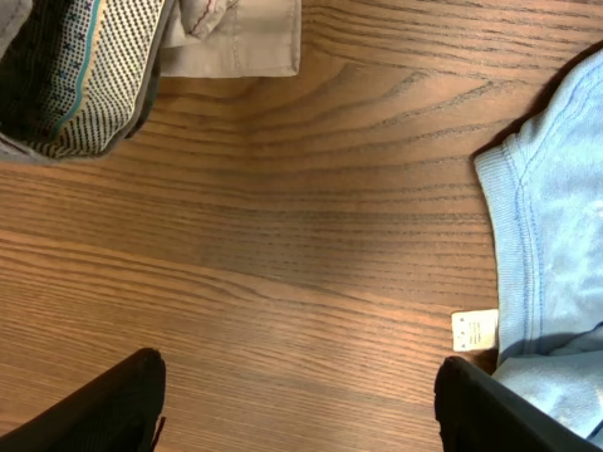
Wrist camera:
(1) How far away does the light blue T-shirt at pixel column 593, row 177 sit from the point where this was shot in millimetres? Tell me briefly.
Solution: Somewhere near 190 millimetres.
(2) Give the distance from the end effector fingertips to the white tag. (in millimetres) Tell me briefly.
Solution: 166 millimetres in a straight line.
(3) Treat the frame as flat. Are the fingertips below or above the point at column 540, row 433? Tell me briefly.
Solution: In the frame, the fingertips are above the point at column 540, row 433.
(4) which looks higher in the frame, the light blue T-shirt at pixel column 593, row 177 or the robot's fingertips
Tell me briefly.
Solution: In the frame, the light blue T-shirt at pixel column 593, row 177 appears higher than the robot's fingertips.
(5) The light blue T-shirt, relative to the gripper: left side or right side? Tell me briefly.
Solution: Right, no doubt.
